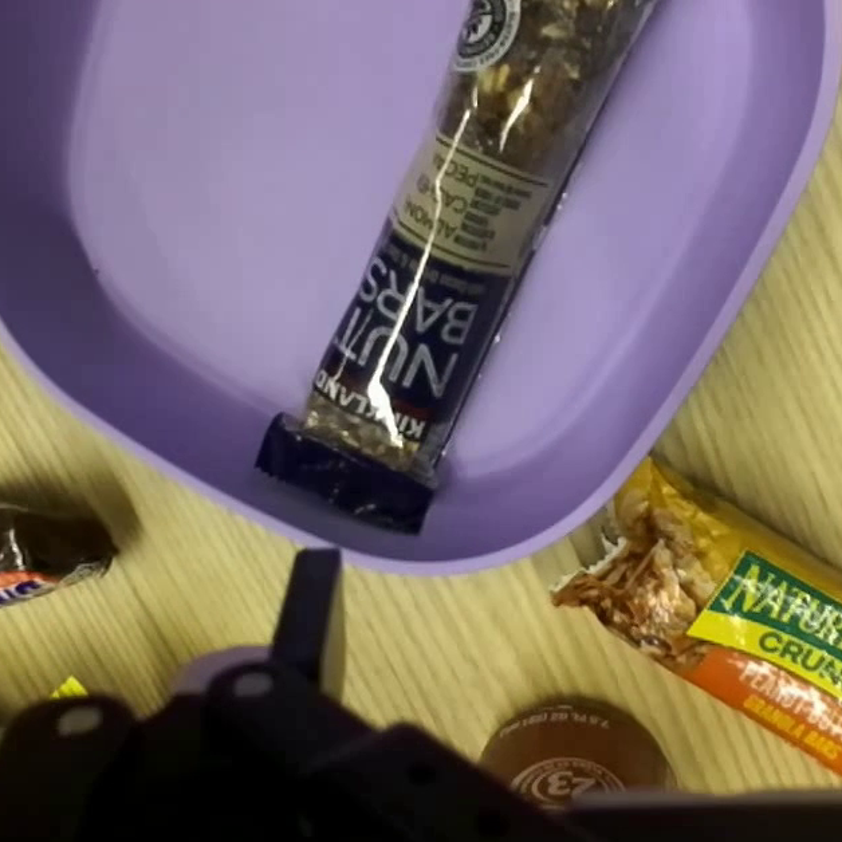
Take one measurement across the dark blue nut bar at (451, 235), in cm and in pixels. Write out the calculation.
Actual size: about 3.3 cm
Edges: (393, 209), (525, 269)
Size in pixels = sqrt((525 - 393)^2 + (269 - 209)^2) = 145 px
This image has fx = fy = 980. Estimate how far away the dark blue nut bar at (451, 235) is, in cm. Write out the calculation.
Depth = focal length * actual size / size in pixels = 980 * 3.3 / 145 = 22.3 cm
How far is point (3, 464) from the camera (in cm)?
29.7
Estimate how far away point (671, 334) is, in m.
0.22
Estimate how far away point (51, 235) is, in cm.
25.8
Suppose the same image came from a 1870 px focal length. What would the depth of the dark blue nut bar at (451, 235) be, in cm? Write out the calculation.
Depth = focal length * actual size / size in pixels = 1870 * 3.3 / 145 = 42.6 cm
